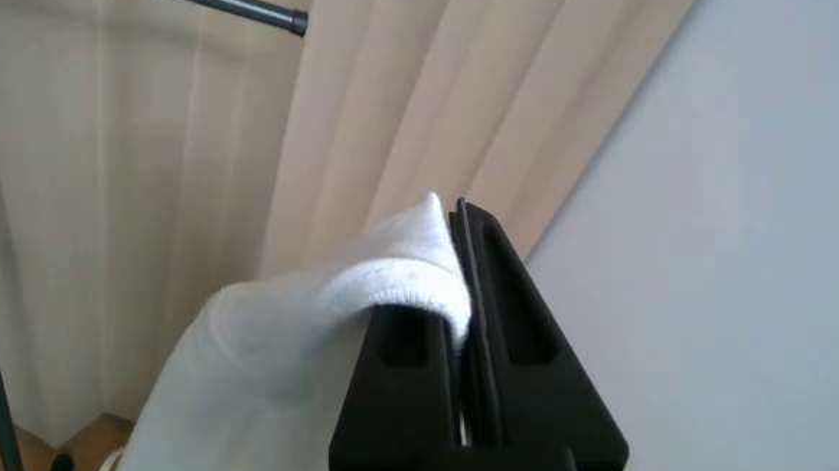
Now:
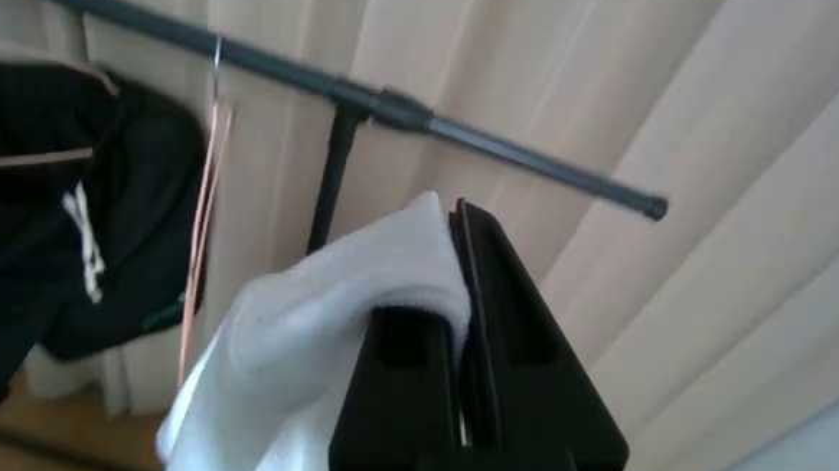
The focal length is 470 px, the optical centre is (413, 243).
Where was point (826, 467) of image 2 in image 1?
[552, 273]
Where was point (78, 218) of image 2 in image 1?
out of view
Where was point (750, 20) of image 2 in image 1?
out of view
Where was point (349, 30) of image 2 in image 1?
out of view
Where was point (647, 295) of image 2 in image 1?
[382, 153]
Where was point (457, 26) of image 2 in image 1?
out of view
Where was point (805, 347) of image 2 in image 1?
[522, 178]
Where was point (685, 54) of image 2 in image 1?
out of view
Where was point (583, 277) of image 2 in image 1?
[314, 145]
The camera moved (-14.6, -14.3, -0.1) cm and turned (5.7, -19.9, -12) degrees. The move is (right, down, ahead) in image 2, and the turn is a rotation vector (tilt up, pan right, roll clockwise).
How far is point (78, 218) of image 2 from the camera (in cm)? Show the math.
Match in image 1: out of view, so can't triangulate
Estimated depth ~ 57.3 cm
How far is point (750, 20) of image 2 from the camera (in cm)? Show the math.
Match in image 1: out of view, so can't triangulate
Estimated depth ~ 50.0 cm
